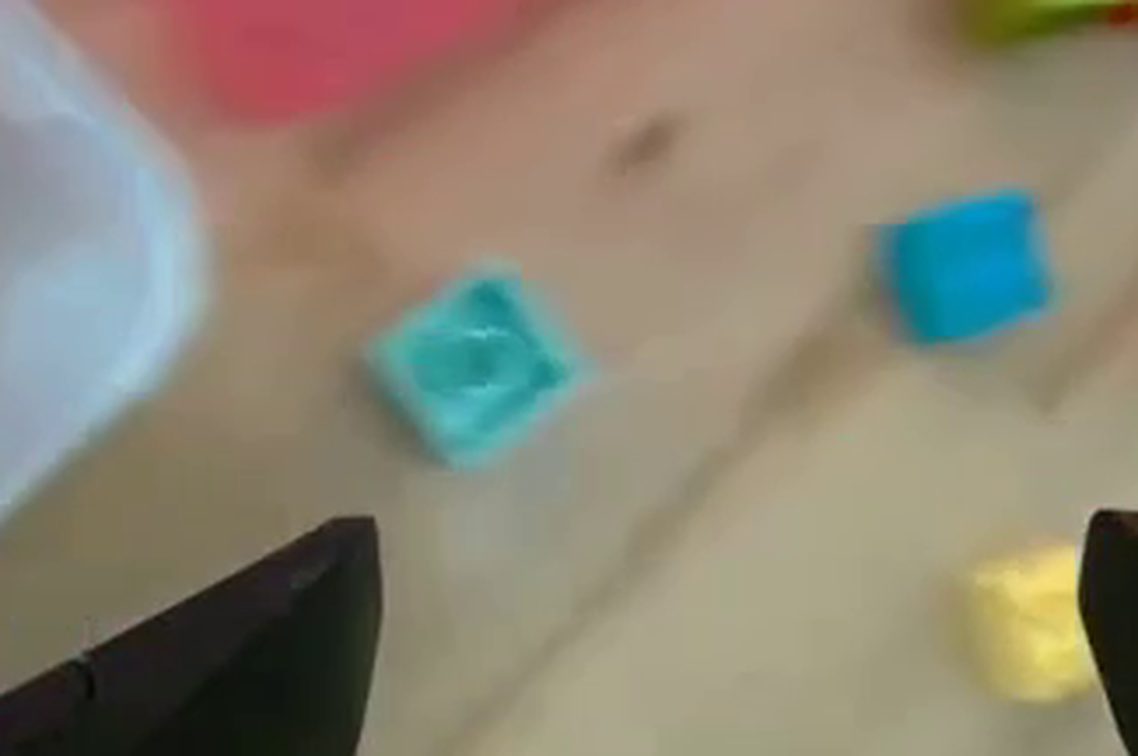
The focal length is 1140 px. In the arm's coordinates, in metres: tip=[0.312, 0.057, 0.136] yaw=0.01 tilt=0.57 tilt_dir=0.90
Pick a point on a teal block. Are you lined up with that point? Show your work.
Teal block: at (470, 369)
Where the gripper would land: (427, 505)
Gap right in the picture ≈ 0.003 m
Gap up in the picture ≈ 0.028 m
Picture right, in the arm's axes = (cos(yaw), sin(yaw)) = (cos(0.01), sin(0.01)) = (1.000, 0.010)
Picture up, in the arm's axes = (-sin(yaw), cos(yaw)) = (-0.010, 1.000)
Move = gap right × picture right + gap up × picture up = 0.003 × (1.000, 0.010) + 0.028 × (-0.010, 1.000) = (0.003, 0.028) m
New position = tip + move = (0.312, 0.057) + (0.003, 0.028) = (0.315, 0.085) m
Distance to move = √(0.003² + 0.028²) = 0.028 m
Lined up (within 0.02 m)? 0.028 ≥ 0.02, so no
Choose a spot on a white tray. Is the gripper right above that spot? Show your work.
White tray: at (33, 246)
Where the gripper would land: (427, 505)
Gap right in the picture ≈ -0.079 m
Gap up in the picture ≈ 0.052 m
Picture right, in the arm's axes = (cos(yaw), sin(yaw)) = (cos(0.01), sin(0.01)) = (1.000, 0.010)
Picture up, in the arm's axes = (-sin(yaw), cos(yaw)) = (-0.010, 1.000)
Move = gap right × picture right + gap up × picture up = -0.079 × (1.000, 0.010) + 0.052 × (-0.010, 1.000) = (-0.080, 0.051) m
New position = tip + move = (0.312, 0.057) + (-0.080, 0.051) = (0.232, 0.108) m
Distance to move = √((-0.080)² + 0.051²) = 0.095 m
Lined up (within 0.02 m)? 0.095 ≥ 0.02, so no
